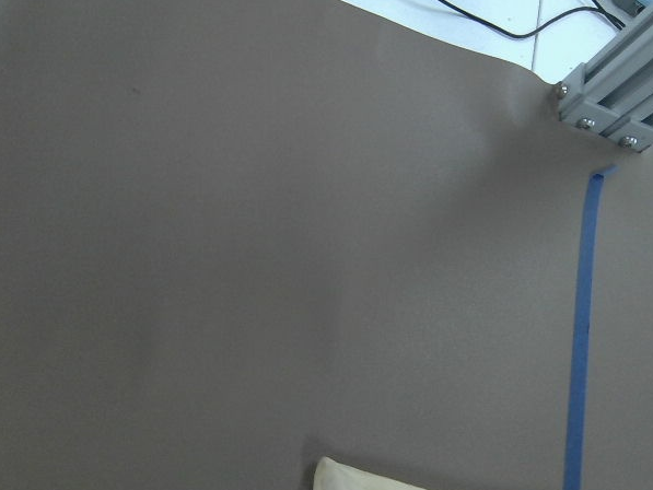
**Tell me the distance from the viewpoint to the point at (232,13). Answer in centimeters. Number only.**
30.5

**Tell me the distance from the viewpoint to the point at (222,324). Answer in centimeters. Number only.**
24.2

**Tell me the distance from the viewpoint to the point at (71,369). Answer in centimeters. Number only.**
22.0

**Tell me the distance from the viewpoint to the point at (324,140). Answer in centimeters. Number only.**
29.0

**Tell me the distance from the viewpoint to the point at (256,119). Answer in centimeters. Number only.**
28.4

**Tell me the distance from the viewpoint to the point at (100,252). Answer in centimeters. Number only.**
23.9

